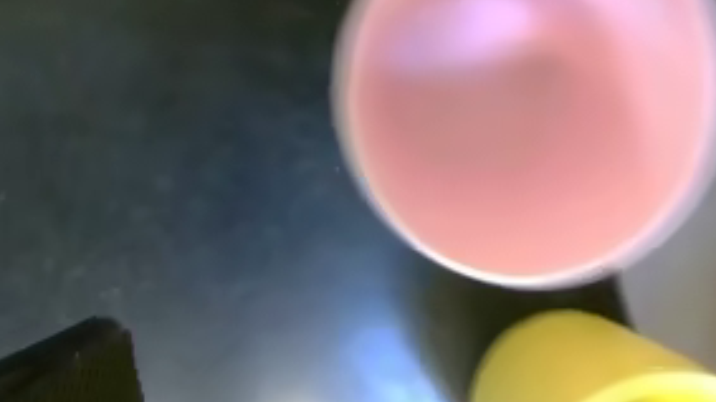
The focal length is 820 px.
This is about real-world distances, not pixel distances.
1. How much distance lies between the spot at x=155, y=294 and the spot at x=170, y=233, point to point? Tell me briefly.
Best guess: 1.7 centimeters.
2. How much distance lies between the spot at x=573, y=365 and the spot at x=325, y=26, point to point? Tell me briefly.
Best guess: 11.1 centimeters.
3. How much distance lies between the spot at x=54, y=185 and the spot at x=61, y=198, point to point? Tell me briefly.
Best guess: 0.4 centimeters.
